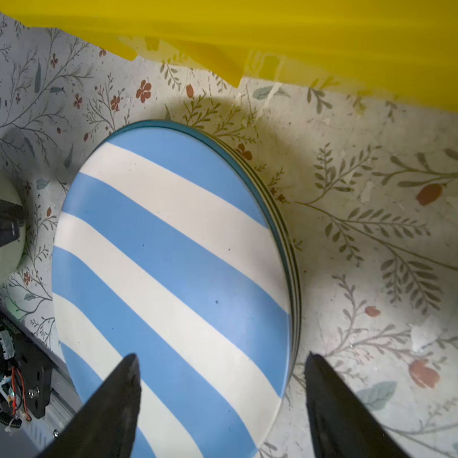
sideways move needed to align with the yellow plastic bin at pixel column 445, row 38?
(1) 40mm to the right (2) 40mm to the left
1
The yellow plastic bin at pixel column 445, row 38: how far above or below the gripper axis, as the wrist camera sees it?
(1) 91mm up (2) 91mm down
1
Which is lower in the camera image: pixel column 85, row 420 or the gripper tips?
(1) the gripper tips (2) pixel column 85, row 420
2
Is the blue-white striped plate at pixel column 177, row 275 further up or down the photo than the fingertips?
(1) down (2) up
2
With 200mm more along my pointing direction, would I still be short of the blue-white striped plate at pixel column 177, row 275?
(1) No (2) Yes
1
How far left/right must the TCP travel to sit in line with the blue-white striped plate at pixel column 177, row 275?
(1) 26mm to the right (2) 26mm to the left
2
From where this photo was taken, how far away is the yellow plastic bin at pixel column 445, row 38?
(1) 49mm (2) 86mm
1
